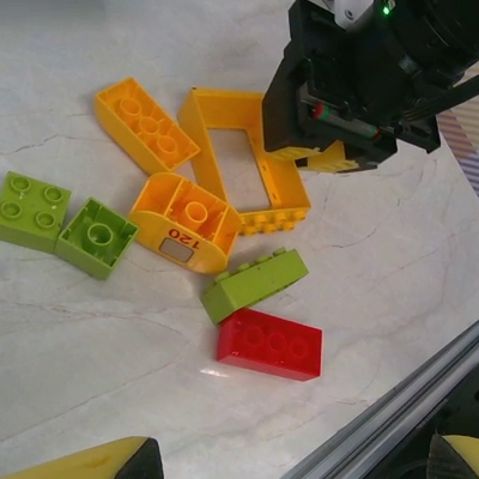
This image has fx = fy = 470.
**To line up sideways with the green brick @ (253, 284), should the gripper move to the left or to the right?**
left

**Looking across the image horizontally, which side of the gripper fingers is the red brick @ (271, 345) on?**
left

